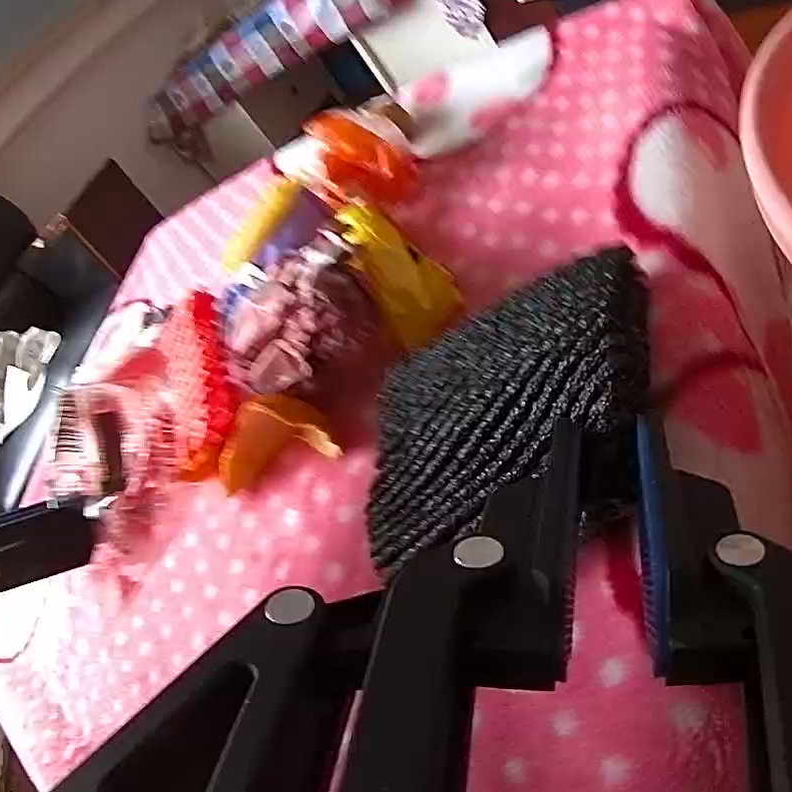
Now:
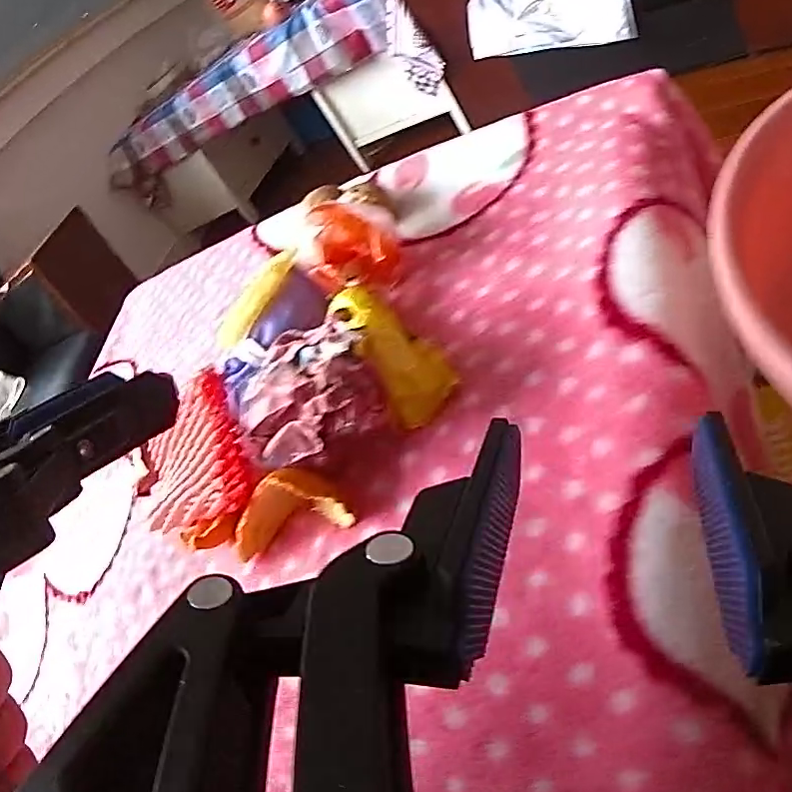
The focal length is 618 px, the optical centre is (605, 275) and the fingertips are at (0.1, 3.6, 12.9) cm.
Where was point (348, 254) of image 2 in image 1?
[353, 169]
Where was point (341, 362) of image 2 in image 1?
[328, 274]
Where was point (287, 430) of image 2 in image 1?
[273, 352]
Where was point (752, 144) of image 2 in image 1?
[785, 35]
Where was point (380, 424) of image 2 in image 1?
[371, 345]
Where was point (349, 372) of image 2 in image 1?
[336, 284]
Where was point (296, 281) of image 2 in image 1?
[302, 201]
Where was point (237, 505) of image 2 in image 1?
[221, 435]
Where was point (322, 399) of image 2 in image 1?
[309, 317]
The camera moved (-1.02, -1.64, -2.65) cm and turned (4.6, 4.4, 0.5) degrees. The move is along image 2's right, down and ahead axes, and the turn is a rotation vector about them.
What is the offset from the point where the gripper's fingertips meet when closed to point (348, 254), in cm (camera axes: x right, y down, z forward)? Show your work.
Same point in image 1: (353, 169)
Lens distortion: large, but it has little effect on this depth
Without the rotation = (353, 169) rotated by (-4.6, -4.4, -0.5) degrees = (298, 219)
Disparity in x = 298 - 348 = -50 px
Pixels from centre = 298 - 605 = -307 px
Depth = (focal length * move right - pixels from centre * move ahead) / disparity = (618 * (-1.02) - (-307) * (-2.65)) / (-50) = (-630.36 - 813.55) / (-50) = -1443.91 / (-50) = 28.9 cm
Right of the camera ≈ -12.8 cm
Down from the camera ≈ -1.0 cm
From the fingertips = (right, down, depth) - fingertips = (-12.8, -1.0, 28.9) - (0.1, 3.6, 12.9) = (-12.9, -4.6, 16.0) cm
Is that point where the fingertips would close? no
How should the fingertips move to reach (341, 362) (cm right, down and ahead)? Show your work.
Same point in image 1: (328, 274)
Lens distortion: large, but it has little effect on this depth
Without the rotation = (328, 274) rotated by (-4.6, -4.4, -0.5) degrees = (268, 327)
Disparity in x = 268 - 341 = -73 px
Pixels from centre = 268 - 605 = -337 px
Depth = (focal length * move right - pixels from centre * move ahead) / disparity = (618 * (-1.02) - (-337) * (-2.65)) / (-73) = (-630.36 - 893.05) / (-73) = -1523.41 / (-73) = 20.9 cm
Right of the camera ≈ -9.6 cm
Down from the camera ≈ 3.2 cm
From the fingertips = (right, down, depth) - fingertips = (-9.6, 3.2, 20.9) - (0.1, 3.6, 12.9) = (-9.7, -0.4, 8.0) cm
Is that point where the fingertips would close? no
